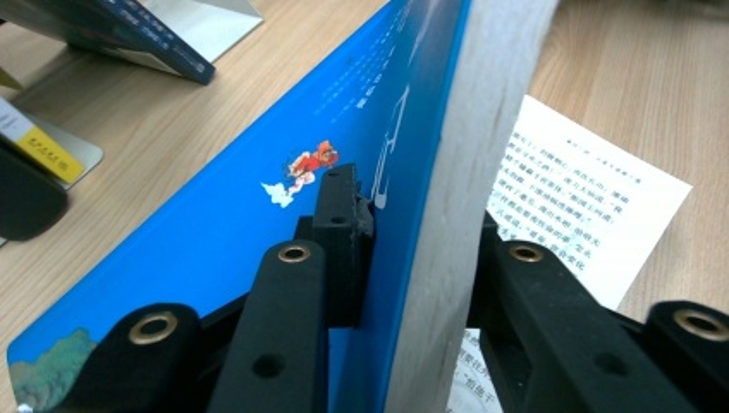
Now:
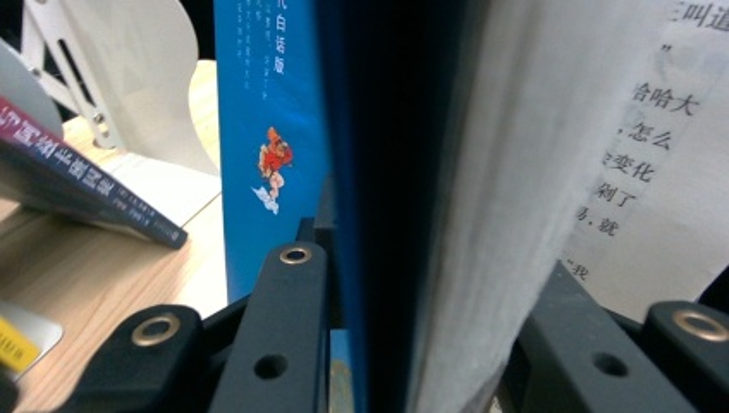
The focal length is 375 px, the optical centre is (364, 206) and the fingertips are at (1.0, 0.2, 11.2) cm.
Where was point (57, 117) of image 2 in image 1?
out of view
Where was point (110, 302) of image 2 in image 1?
[144, 130]
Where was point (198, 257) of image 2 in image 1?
[225, 91]
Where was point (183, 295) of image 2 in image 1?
[209, 126]
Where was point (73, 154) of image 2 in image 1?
out of view
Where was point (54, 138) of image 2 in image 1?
out of view
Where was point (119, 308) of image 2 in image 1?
[150, 137]
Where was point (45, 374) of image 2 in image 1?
[90, 186]
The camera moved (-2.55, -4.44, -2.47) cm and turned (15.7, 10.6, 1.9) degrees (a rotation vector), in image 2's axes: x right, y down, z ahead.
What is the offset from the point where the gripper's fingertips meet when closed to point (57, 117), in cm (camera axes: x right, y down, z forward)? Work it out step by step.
In image 1: out of view, so can't triangulate
Depth by eye ≈ 24.5 cm
Right of the camera ≈ -20.3 cm
Down from the camera ≈ -5.9 cm
From the fingertips = (right, down, depth) − fingertips = (-20.3, -5.9, 24.5) − (1.0, 0.2, 11.2) = (-21.3, -6.1, 13.3) cm
Between the fingers? no
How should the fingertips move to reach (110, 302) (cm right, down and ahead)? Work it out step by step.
In image 1: (144, 130)
Lens distortion: small
Corrected for the turn = (144, 130) rotated by (-15.7, -10.6, -1.9) degrees = (42, 240)
Parallax in x = 42 − 110 = -68 px
Pixels from centre = 42 − 364 = -322 px
Depth = (focal length × move right − pixels from centre × move ahead) ÷ parallax = (375 × (-2.55) − (-322) × (-2.47)) ÷ (-68) = (-956.25 − 795.34) ÷ (-68) = -1751.59 ÷ (-68) = 25.8 cm
Right of the camera ≈ -17.7 cm
Down from the camera ≈ 6.6 cm
From the fingertips = (right, down, depth) − fingertips = (-17.7, 6.6, 25.8) − (1.0, 0.2, 11.2) = (-18.7, 6.4, 14.6) cm
Between the fingers? no
